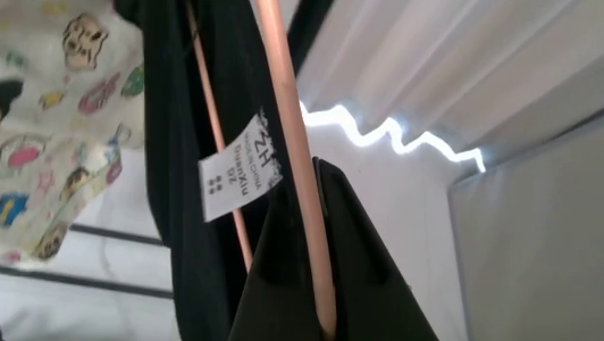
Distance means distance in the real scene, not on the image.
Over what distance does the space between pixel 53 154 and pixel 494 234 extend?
1.282 meters

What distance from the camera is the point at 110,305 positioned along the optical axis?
0.961 metres

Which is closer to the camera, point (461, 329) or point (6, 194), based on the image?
point (6, 194)

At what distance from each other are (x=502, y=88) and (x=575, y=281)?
23.58 inches

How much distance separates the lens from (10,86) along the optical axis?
28.3 centimetres

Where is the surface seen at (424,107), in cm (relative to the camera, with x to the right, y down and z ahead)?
(44.7, -23.4, 139.7)

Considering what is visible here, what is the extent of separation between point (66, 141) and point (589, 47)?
47.32 inches

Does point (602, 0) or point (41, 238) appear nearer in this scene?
point (41, 238)

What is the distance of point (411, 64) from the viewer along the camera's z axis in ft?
3.965

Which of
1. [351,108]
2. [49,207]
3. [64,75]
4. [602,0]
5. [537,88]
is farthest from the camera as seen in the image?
[351,108]

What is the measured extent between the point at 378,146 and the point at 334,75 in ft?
1.106

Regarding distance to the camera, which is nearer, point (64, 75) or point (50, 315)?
point (64, 75)

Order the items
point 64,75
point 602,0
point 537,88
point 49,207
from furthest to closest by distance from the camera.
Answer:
point 537,88 > point 602,0 > point 49,207 > point 64,75

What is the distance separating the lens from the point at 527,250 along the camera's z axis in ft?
3.730

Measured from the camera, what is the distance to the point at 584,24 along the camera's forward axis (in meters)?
0.945

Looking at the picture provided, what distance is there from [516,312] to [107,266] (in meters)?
1.209

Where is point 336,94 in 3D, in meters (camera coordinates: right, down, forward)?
(0.125, -0.285, 1.405)

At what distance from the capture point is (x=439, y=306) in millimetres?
1272

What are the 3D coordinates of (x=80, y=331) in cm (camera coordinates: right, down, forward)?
(-58.9, 42.6, 91.3)

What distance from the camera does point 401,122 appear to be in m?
1.501

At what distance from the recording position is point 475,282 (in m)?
1.281

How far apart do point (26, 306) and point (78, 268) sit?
14.9cm

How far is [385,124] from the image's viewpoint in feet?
4.937
